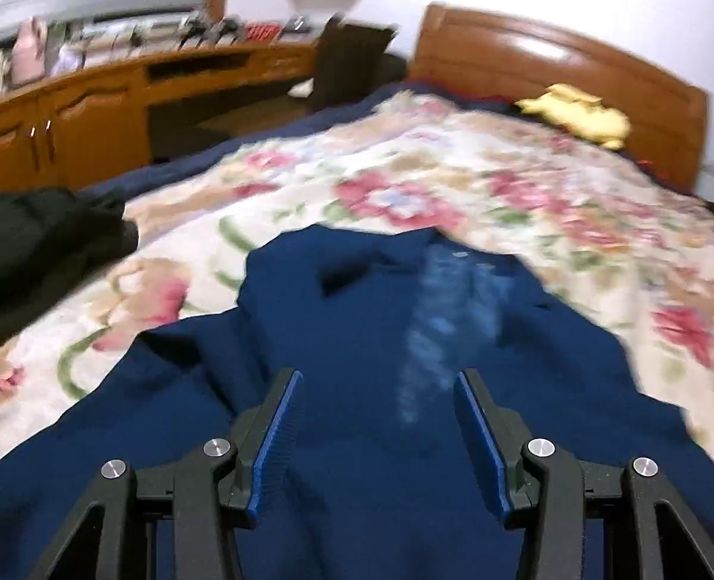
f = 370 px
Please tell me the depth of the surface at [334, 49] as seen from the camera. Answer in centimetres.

100.4 centimeters

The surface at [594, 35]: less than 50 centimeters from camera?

no

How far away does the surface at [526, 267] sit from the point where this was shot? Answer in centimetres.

34.3 centimeters

